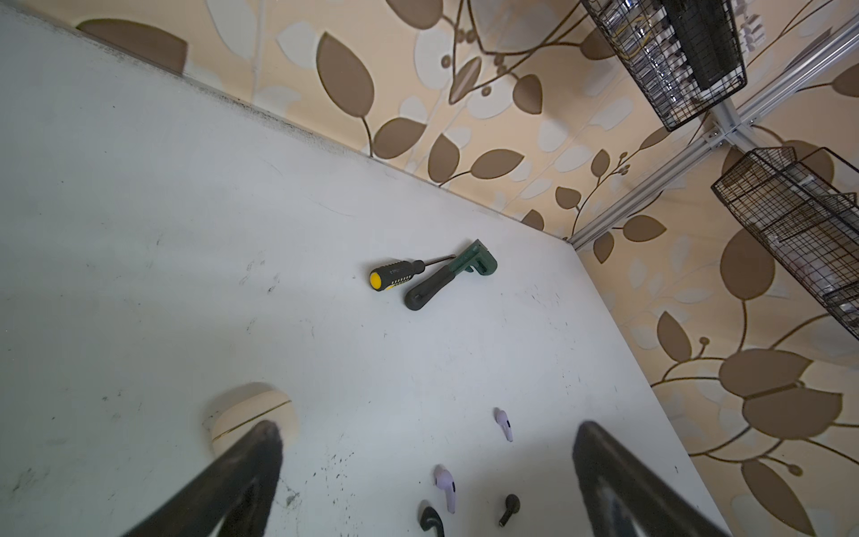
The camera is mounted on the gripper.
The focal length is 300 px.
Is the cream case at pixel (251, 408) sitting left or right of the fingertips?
left
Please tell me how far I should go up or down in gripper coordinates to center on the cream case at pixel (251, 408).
down: 9.6 cm
